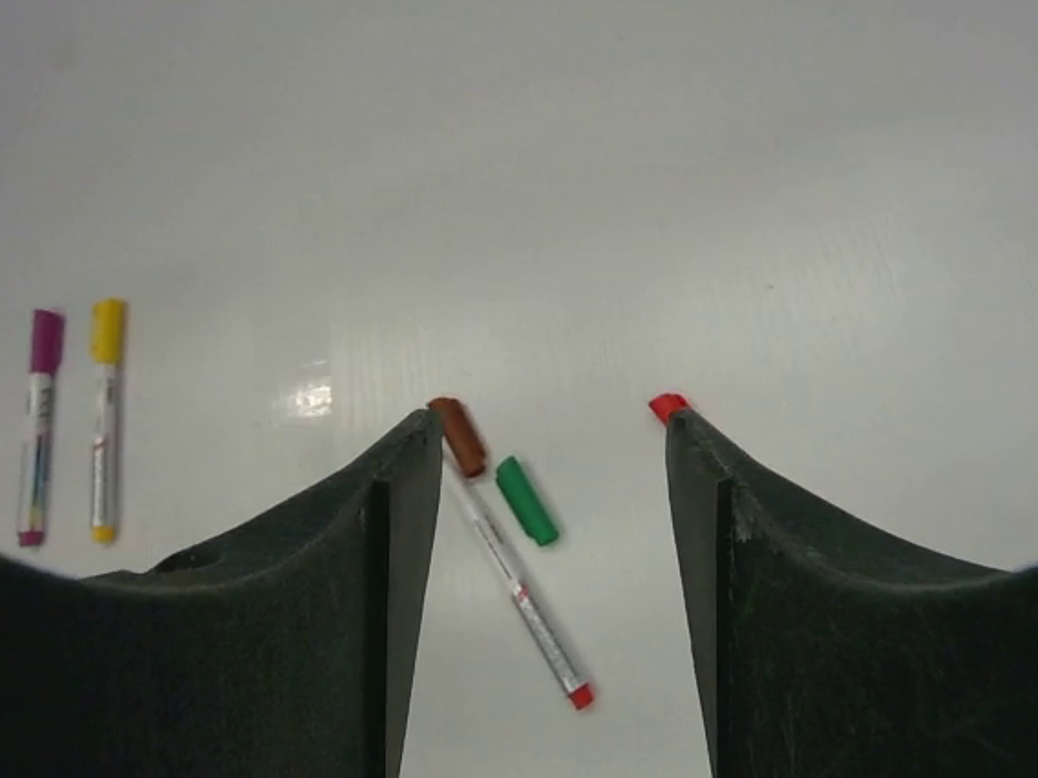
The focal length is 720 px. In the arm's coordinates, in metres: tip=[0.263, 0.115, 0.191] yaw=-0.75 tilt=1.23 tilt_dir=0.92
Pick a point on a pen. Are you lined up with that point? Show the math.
Pen: pixel (48, 322)
Spot straight below the gripper: (673, 511)
Error right in the picture ≈ -0.366 m
Error up in the picture ≈ 0.121 m
Picture right, in the arm's axes = (cos(yaw), sin(yaw)) = (cos(-0.75), sin(-0.75)) = (0.732, -0.682)
Picture up, in the arm's axes = (-sin(yaw), cos(yaw)) = (0.682, 0.732)
Move = error right * picture right + error up * picture up = -0.366 * (0.732, -0.682) + 0.121 * (0.682, 0.732) = (-0.185, 0.338) m
Target = tip + move = (0.263, 0.115) + (-0.185, 0.338) = (0.078, 0.453) m
Distance to move = sqrt((-0.185)^2 + 0.338^2) = 0.385 m
Lined up (within 0.02 m)? 0.385 >= 0.02, so no
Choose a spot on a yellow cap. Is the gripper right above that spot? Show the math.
Yellow cap: pixel (110, 311)
Spot straight below the gripper: (673, 511)
Error right in the picture ≈ -0.320 m
Error up in the picture ≈ 0.124 m
Picture right, in the arm's axes = (cos(yaw), sin(yaw)) = (cos(-0.75), sin(-0.75)) = (0.732, -0.682)
Picture up, in the arm's axes = (-sin(yaw), cos(yaw)) = (0.682, 0.732)
Move = error right * picture right + error up * picture up = -0.320 * (0.732, -0.682) + 0.124 * (0.682, 0.732) = (-0.150, 0.309) m
Target = tip + move = (0.263, 0.115) + (-0.150, 0.309) = (0.113, 0.424) m
Distance to move = sqrt((-0.150)^2 + 0.309^2) = 0.343 m
Lined up (within 0.02 m)? 0.343 >= 0.02, so no
